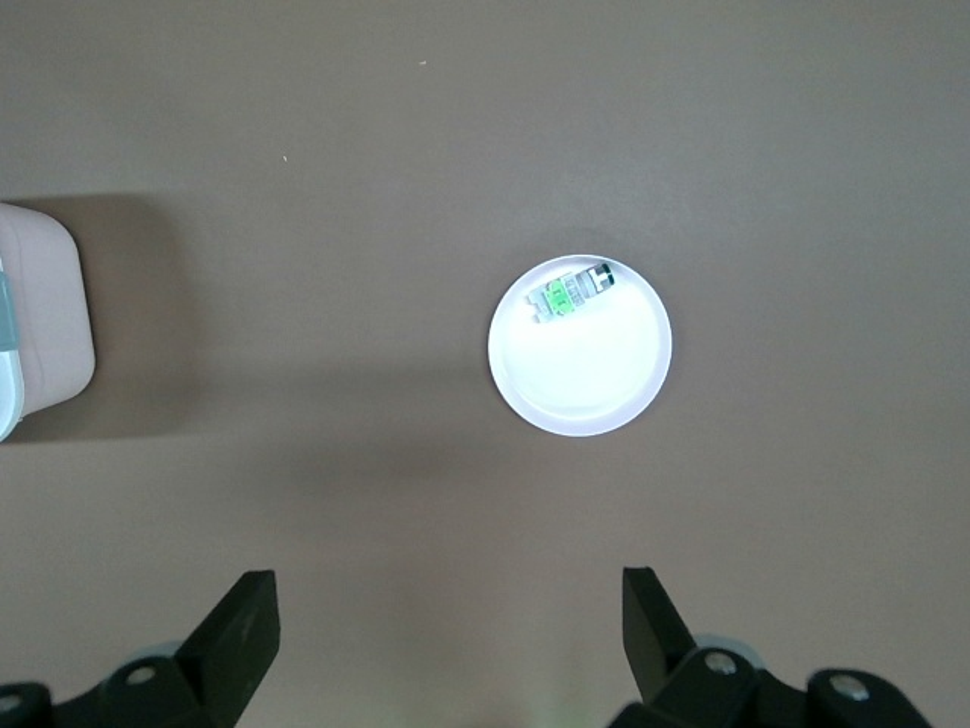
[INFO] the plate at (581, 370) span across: 0.185m
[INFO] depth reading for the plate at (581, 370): 0.609m
